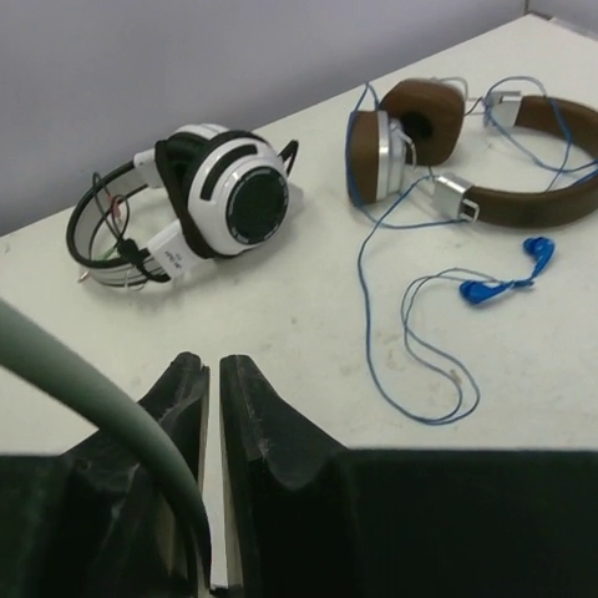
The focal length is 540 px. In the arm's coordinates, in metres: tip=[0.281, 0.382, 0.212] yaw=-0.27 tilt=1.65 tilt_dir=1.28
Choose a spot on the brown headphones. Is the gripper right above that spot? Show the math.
Brown headphones: at (416, 117)
Spot straight below the gripper: (319, 592)
Offset right in the picture ≈ 0.141 m
Offset up in the picture ≈ 0.357 m
Picture right, in the arm's axes = (cos(yaw), sin(yaw)) = (cos(-0.27), sin(-0.27)) = (0.964, -0.267)
Picture up, in the arm's axes = (-sin(yaw), cos(yaw)) = (0.267, 0.964)
Move = offset right · picture right + offset up · picture up = 0.141 · (0.964, -0.267) + 0.357 · (0.267, 0.964) = (0.231, 0.307) m
Target = tip + move = (0.281, 0.382) + (0.231, 0.307) = (0.512, 0.689) m
Length of the move = √(0.231² + 0.307²) = 0.384 m
Lined up (within 0.02 m)? 0.384 ≥ 0.02, so no
